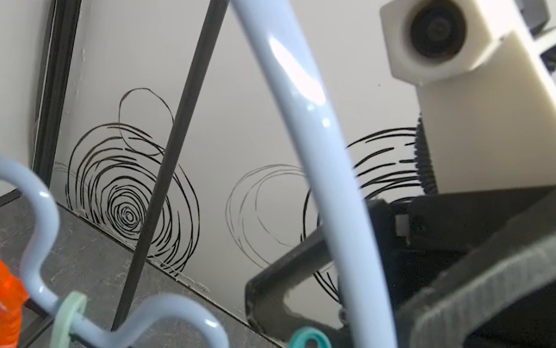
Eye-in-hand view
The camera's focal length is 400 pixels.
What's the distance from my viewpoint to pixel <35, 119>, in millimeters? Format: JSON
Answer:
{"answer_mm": 730}
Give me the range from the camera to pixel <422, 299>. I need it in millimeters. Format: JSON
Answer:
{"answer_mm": 100}
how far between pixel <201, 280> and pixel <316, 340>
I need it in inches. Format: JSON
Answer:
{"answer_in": 27.3}
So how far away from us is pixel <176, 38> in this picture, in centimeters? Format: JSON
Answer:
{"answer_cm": 64.5}
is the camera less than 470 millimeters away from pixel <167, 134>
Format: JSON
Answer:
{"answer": false}
